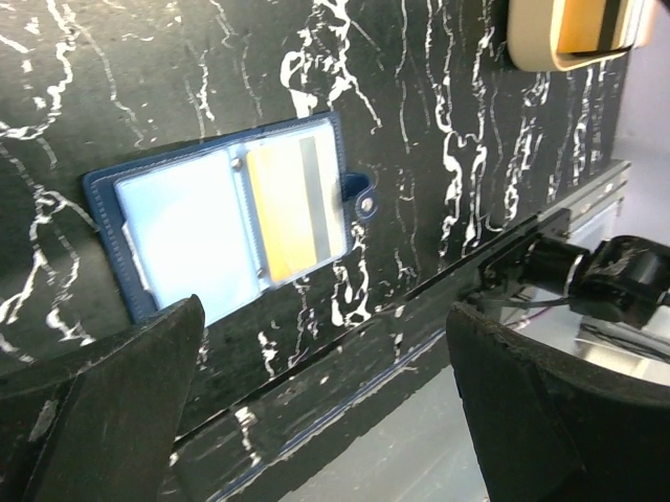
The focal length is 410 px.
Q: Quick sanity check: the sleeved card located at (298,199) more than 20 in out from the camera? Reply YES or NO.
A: NO.
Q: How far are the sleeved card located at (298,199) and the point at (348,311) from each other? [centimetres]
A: 11.8 cm.
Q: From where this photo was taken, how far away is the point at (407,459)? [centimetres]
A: 48.2 cm.
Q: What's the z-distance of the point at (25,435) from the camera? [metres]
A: 0.063 m.
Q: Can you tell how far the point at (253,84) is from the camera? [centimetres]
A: 23.0 cm.
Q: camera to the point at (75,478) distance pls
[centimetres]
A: 7.6 cm.
